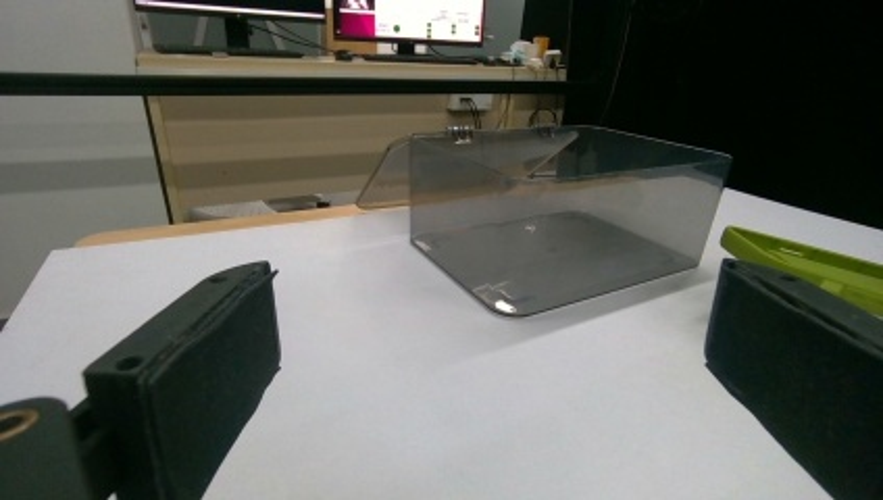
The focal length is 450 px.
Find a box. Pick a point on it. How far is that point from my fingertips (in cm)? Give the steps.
Where the fingertips would meet: at (481, 279), depth ≈ 11.4 cm
Box: at (563, 213), depth ≈ 29.3 cm
Ahead = object depth - fingertip depth = 29.3 - 11.4 = 17.9 cm
Right of the fingertips ≈ 6.9 cm
Down from the fingertips ≈ -3.1 cm
Total distance = √(ahead² + right² + down²) = √(17.9² + 6.9² + (-3.1)²) = 19.4 cm
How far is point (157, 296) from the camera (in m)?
0.32
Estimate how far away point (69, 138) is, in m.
1.14
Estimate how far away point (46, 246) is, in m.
1.21
